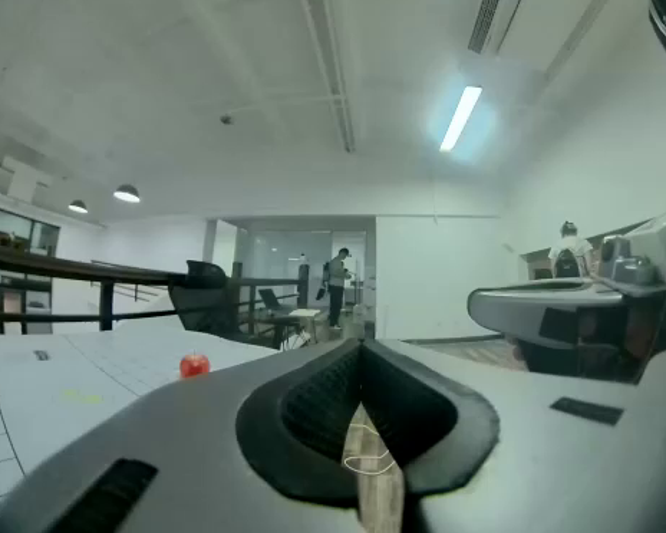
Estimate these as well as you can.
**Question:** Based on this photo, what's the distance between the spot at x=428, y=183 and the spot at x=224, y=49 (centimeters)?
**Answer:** 350.4 cm

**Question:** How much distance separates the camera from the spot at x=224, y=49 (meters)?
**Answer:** 1.604 m

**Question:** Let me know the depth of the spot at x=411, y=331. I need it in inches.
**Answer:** 128.7 in

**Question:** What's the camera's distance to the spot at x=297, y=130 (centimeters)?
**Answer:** 316.2 cm

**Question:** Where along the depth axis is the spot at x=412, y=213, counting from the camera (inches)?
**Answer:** 129.5 in

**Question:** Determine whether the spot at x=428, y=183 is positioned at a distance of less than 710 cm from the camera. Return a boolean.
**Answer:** true

